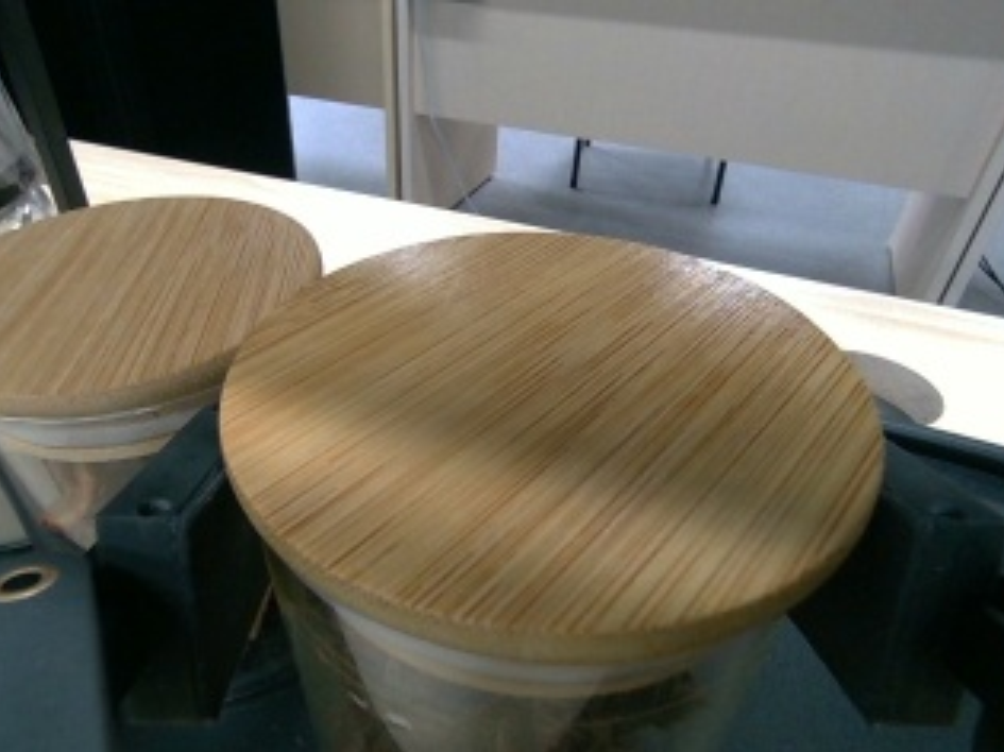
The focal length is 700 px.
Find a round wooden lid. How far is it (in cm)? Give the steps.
Pixel: (552, 444)
Endpoints: (224, 447), (881, 447)
Size in the image = 881 - 224 = 657 px
Physical size ≈ 5.6 cm
Depth = focal length · physical size / size in the image = 700 · 5.6 / 657 = 6.0 cm
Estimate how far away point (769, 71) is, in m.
1.289
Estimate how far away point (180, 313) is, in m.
0.109
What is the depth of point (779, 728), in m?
0.145
